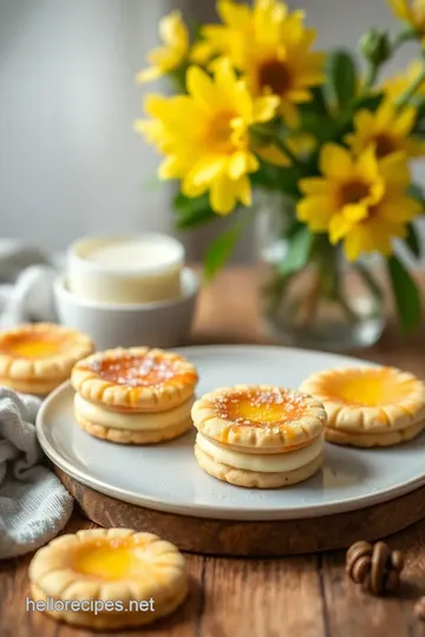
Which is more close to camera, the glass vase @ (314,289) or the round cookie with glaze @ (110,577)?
The round cookie with glaze.
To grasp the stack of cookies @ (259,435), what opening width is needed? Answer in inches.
2.5 in.
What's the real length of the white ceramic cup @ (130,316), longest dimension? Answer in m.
0.084 m.
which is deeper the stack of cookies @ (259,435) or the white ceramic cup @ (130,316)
The white ceramic cup.
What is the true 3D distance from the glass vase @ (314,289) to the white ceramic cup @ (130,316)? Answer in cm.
12.9 cm.
